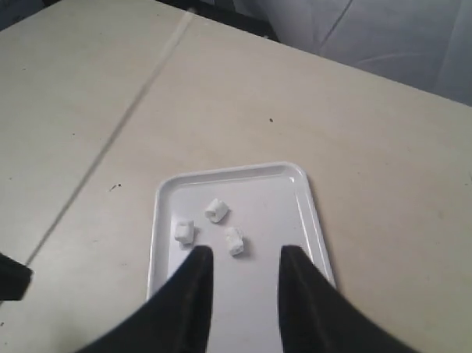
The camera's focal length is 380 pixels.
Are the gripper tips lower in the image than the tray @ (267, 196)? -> yes
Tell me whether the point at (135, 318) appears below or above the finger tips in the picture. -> below
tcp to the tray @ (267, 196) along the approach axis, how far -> 0.339 metres
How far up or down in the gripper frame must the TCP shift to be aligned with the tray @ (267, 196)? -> 0.127 metres down
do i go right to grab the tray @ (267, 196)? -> yes
